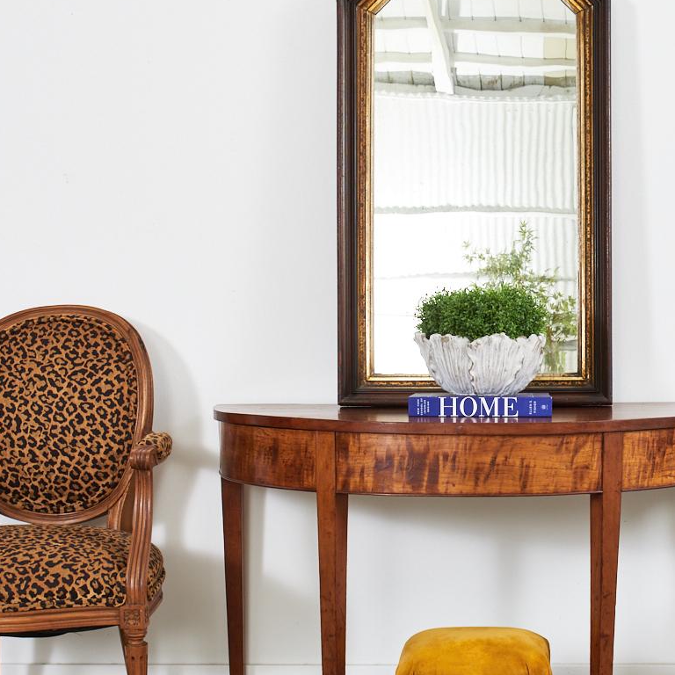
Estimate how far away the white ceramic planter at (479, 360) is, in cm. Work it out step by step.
Opposite edges: (421, 356), (544, 357)
Actual size: about 28.9 cm
Size in the image = sqrt((544 - 421)^2 + (357 - 356)^2) = 123 px
Focal length: about 1110 px
Depth = focal length * actual size / size in the image = 1110 * 28.9 / 123 = 260.8 cm
